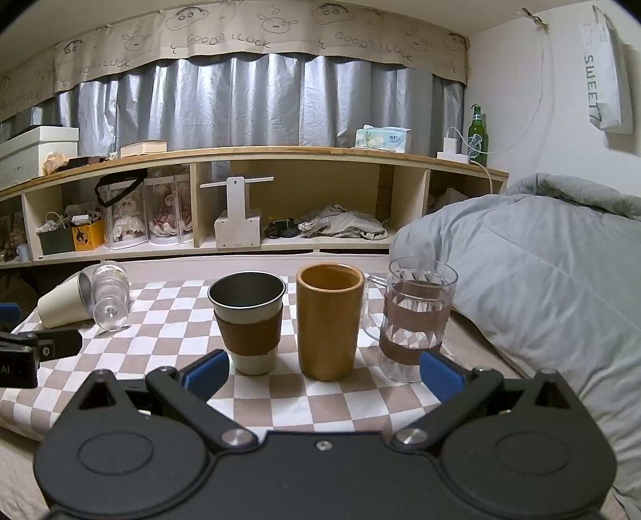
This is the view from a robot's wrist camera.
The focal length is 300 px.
The 3D distance between the spot at pixel (x=156, y=207) and the spot at pixel (x=280, y=501) comes to 0.99m.
The vector from the spot at pixel (x=257, y=285) to the spot at pixel (x=234, y=255) has a length of 0.50m.
In the real scene, the spot at pixel (x=74, y=285) and the spot at pixel (x=472, y=399) are separated by 0.52m, point to point.
From the lens, the spot at pixel (x=234, y=255) is about 0.81m away.
Judging by eye, the spot at pixel (x=472, y=399) is 0.07m from the camera.
